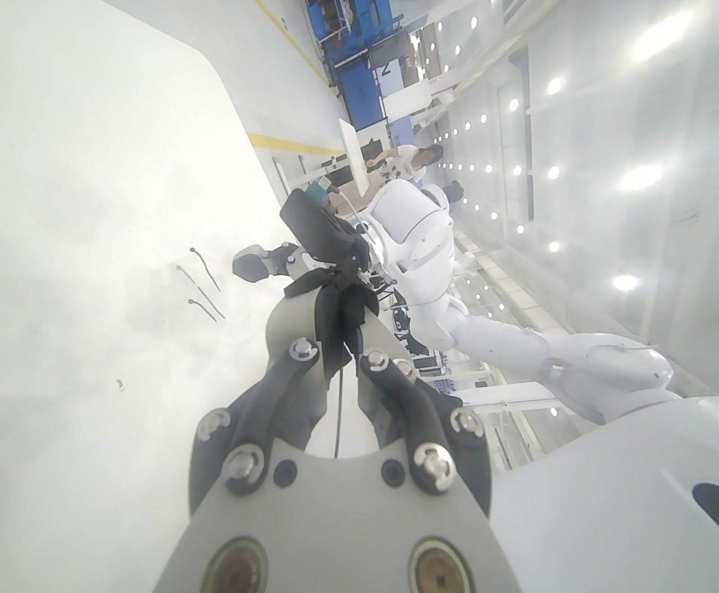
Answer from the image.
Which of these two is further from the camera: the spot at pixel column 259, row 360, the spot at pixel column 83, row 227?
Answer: the spot at pixel column 259, row 360
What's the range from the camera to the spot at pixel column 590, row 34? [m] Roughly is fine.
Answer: 3.6 m
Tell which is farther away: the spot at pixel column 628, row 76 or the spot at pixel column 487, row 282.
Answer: the spot at pixel column 487, row 282
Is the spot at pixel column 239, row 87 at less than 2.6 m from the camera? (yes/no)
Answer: yes
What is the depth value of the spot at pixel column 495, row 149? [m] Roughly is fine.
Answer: 5.6 m
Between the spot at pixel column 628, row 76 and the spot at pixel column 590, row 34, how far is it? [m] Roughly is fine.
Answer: 0.9 m
